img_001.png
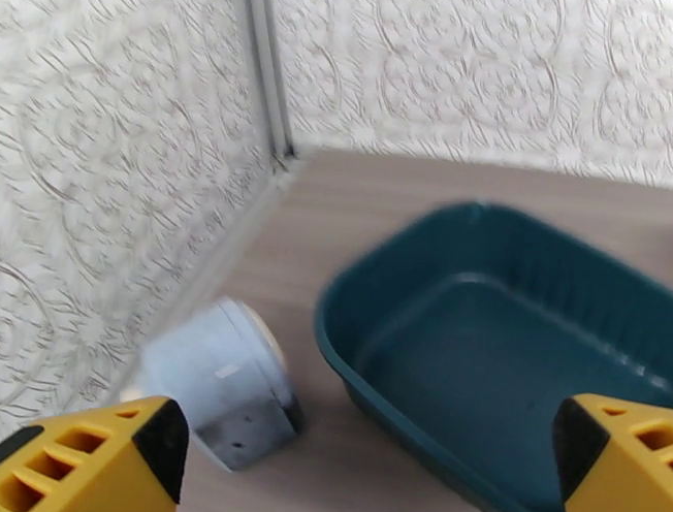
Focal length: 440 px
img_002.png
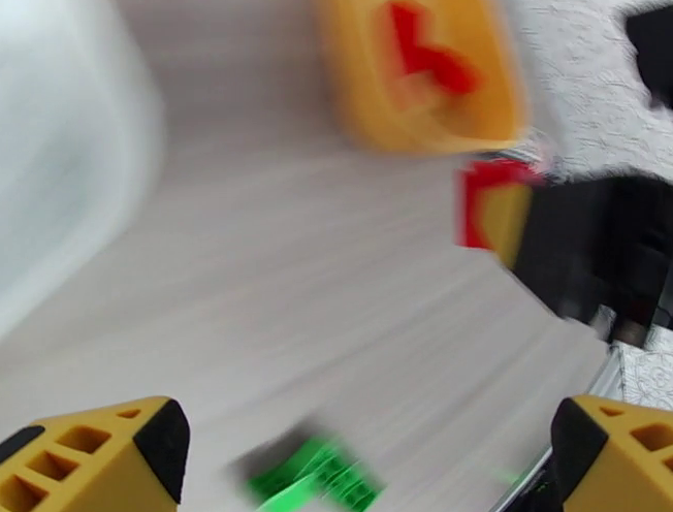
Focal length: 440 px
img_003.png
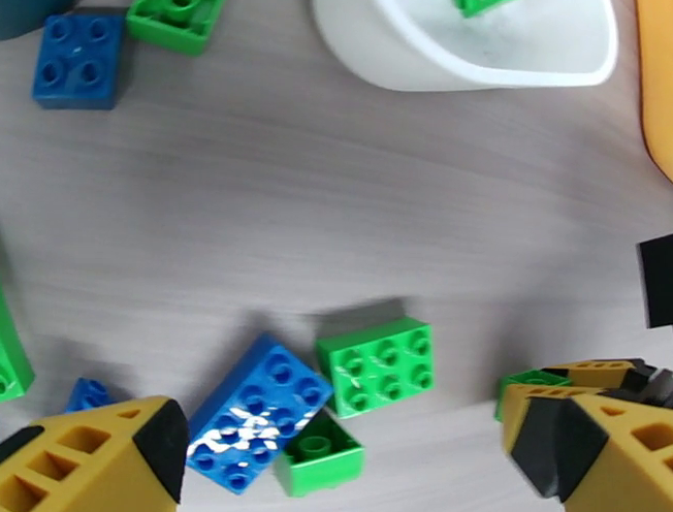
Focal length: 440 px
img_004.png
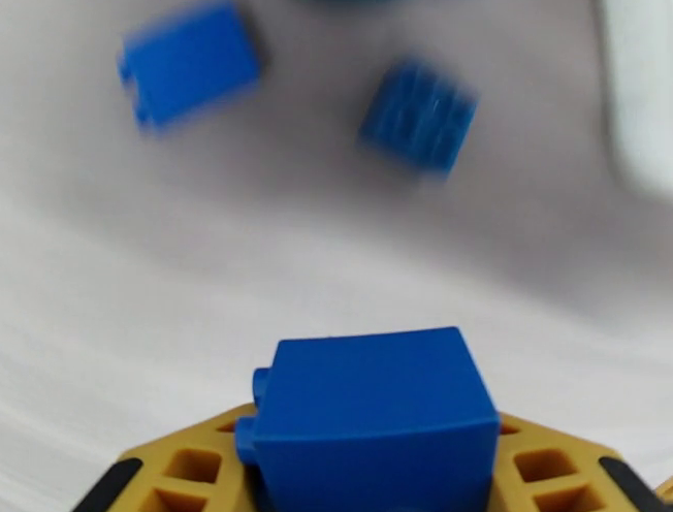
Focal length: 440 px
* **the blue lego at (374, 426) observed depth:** 2.4 in
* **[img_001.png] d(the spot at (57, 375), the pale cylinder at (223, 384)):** 7.3 in
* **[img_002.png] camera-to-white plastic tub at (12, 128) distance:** 6.8 in
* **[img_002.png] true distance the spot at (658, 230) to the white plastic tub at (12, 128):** 11.7 in
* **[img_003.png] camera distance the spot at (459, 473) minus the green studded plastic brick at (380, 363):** 2.3 in
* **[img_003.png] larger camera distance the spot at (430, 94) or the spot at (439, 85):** the spot at (430, 94)
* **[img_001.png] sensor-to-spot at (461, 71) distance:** 16.3 in
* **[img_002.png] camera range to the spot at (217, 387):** 9.2 in
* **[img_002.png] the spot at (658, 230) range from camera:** 4.7 in
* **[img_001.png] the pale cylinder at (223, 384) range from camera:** 7.2 in
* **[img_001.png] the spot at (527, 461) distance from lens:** 8.2 in
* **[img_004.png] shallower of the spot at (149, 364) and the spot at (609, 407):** the spot at (149, 364)
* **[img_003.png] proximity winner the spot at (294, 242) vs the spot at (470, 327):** the spot at (294, 242)
